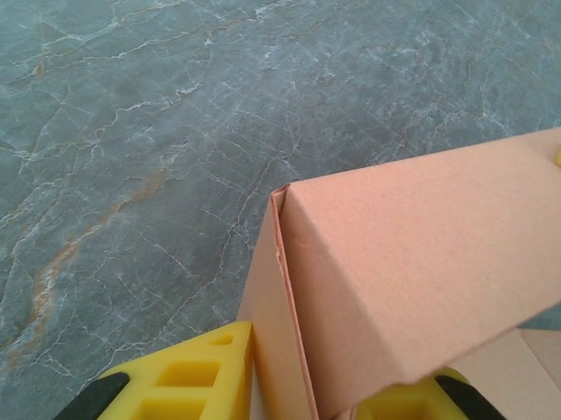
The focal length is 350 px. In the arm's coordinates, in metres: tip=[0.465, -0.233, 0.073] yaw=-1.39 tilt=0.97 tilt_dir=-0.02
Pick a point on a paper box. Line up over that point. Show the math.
Paper box: pixel (412, 263)
Spot straight below the gripper: (280, 338)
Offset right in the image ~ 0.010 m
Offset up in the image ~ 0.006 m
Image right, in the arm's axes = (cos(yaw), sin(yaw)) = (cos(-1.39), sin(-1.39)) = (0.180, -0.984)
Image up, in the arm's axes = (-sin(yaw), cos(yaw)) = (0.984, 0.180)
Move = offset right * image right + offset up * image up = 0.010 * (0.180, -0.984) + 0.006 * (0.984, 0.180) = (0.008, -0.009) m
Goal = tip + move = (0.465, -0.233) + (0.008, -0.009) = (0.473, -0.242) m
Distance to move = sqrt(0.008**2 + (-0.009)**2) = 0.012 m
Lined up before moving (within 0.02 m)? 0.012 < 0.02, so yes
